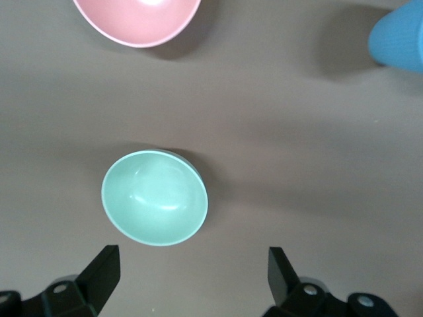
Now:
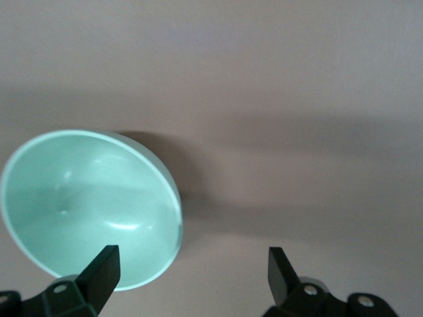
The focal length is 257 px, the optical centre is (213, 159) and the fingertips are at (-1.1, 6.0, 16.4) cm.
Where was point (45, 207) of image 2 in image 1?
[123, 194]
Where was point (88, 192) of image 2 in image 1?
[148, 184]
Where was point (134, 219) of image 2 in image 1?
[175, 202]
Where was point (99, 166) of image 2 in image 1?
[156, 168]
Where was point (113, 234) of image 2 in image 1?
[161, 211]
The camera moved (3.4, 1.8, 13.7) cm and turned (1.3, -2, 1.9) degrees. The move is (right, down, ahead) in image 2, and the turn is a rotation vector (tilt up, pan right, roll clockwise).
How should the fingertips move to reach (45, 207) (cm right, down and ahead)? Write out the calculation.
In image 1: (123, 194)
Lens distortion: small
Without the rotation = (123, 194) rotated by (-1.3, 2, -1.9) degrees = (134, 202)
Shift in x = 134 − 45 = 89 px
Pixels from centre = 134 − 213 = -79 px
Depth = (focal length × move right − pixels from centre × move ahead) ÷ shift = (257 × 3.4 − (-79) × 13.7) ÷ 89 = (873.8 − (-1082.3)) ÷ 89 = 1956.1 ÷ 89 = 22.0 cm
Right of the camera = (x − centre x) × depth ÷ focal length = (45 − 213) × 22.0 ÷ 257 = -14.4 cm
Down from the camera = (y − centre y) × depth ÷ focal length = (207 − 159) × 22.0 ÷ 257 = 4.1 cm
From the fingertips = (right, down, depth) − fingertips = (-14.4, 4.1, 22.0) − (-1.1, 6.0, 16.4) = (-13.3, -1.9, 5.6) cm
Is that point where the fingertips would close? no
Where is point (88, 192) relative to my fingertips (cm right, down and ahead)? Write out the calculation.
In image 1: (148, 184)
Lens distortion: small
Without the rotation = (148, 184) rotated by (-1.3, 2, -1.9) degrees = (158, 192)
Shift in x = 158 − 88 = 70 px
Pixels from centre = 158 − 213 = -55 px
Depth = (focal length × move right − pixels from centre × move ahead) ÷ shift = (257 × 3.4 − (-55) × 13.7) ÷ 70 = (873.8 − (-753.5)) ÷ 70 = 1627.3 ÷ 70 = 23.2 cm
Right of the camera = (x − centre x) × depth ÷ focal length = (88 − 213) × 23.2 ÷ 257 = -11.3 cm
Down from the camera = (y − centre y) × depth ÷ focal length = (192 − 159) × 23.2 ÷ 257 = 3.0 cm
From the fingertips = (right, down, depth) − fingertips = (-11.3, 3.0, 23.2) − (-1.1, 6.0, 16.4) = (-10.2, -3.0, 6.8) cm
Is that point where the fingertips would close? no
